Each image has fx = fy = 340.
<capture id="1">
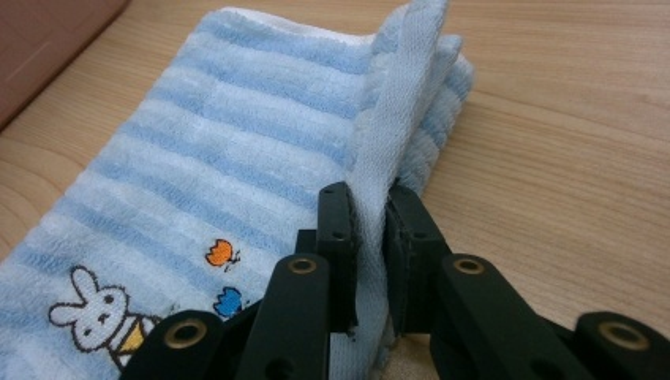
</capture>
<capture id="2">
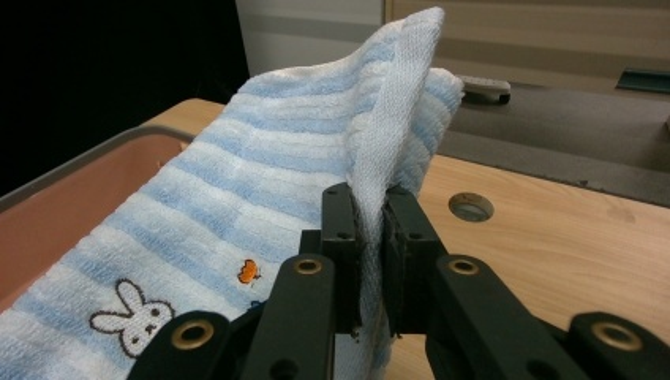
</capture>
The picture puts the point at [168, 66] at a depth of 156 centimeters.
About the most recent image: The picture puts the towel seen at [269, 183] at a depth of 15 centimeters.
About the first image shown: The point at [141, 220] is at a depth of 12 centimeters.
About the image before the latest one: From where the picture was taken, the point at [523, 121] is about 13 centimeters away.
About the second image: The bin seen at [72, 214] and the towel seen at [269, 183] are 33 centimeters apart.
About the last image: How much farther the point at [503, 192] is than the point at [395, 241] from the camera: 32 centimeters.
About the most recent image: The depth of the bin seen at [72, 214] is 36 centimeters.
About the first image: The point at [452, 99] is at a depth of 11 centimeters.
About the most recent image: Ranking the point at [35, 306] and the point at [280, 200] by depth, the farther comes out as the point at [280, 200].
